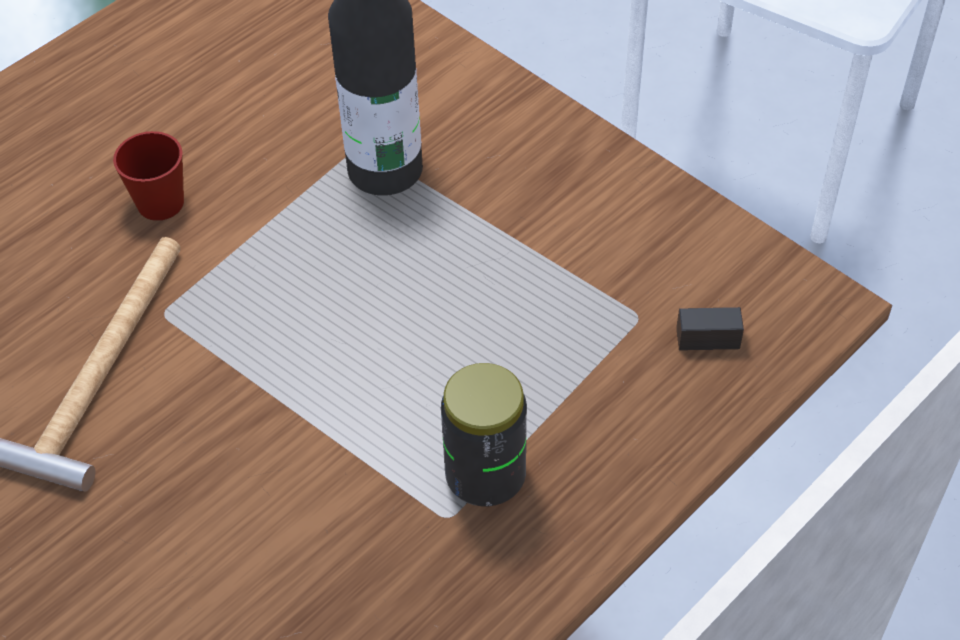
1. At what distance from the camera does the block near 709,328 appear? Report lengths in metres.
1.57
2. I need to know: is the jar near 484,434 over 2.9 metres from the camera?
No
3. In this image, which is closer: the hammer near 89,384 or the surface at 418,15?
hammer near 89,384
4. Farther one, the cup near 150,164 or the surface at 788,87?
surface at 788,87
5. Quick one: depth of the surface at 706,452? Report lengths in metres.
1.52
6. the surface at 354,175 further than 0.81 metres from cam
Yes
